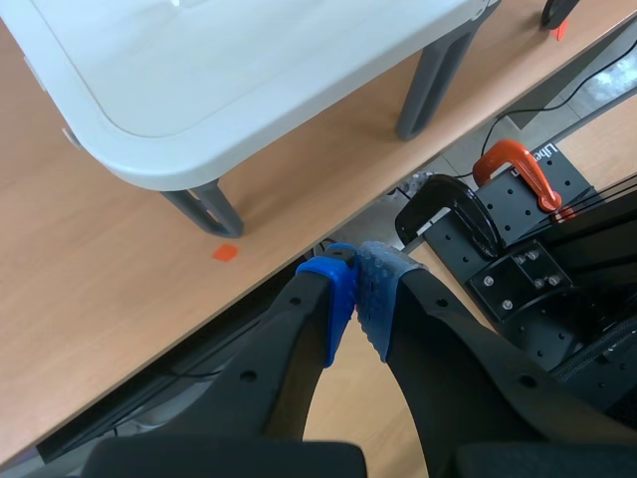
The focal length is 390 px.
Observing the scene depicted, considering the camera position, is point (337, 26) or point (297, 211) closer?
point (337, 26)

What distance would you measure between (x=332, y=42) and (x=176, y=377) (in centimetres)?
50.1

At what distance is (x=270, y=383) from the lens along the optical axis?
0.221ft

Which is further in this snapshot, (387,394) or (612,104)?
(612,104)

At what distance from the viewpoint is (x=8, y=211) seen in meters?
0.451

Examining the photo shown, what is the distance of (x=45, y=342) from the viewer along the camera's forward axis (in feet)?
1.391

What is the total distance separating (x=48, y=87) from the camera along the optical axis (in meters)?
0.224

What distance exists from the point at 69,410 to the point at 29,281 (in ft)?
0.494

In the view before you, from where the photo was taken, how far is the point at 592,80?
1.295 meters

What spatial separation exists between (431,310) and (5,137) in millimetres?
577

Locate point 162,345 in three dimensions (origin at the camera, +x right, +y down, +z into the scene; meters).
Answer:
(-0.174, 0.108, 0.426)

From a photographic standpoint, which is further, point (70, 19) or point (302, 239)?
point (302, 239)

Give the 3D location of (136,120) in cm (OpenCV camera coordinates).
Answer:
(-10.7, -7.3, 22.6)

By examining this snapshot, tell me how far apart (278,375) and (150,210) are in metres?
0.434

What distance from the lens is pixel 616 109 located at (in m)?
0.468

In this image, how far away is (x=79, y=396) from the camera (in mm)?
415

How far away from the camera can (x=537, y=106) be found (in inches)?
46.06
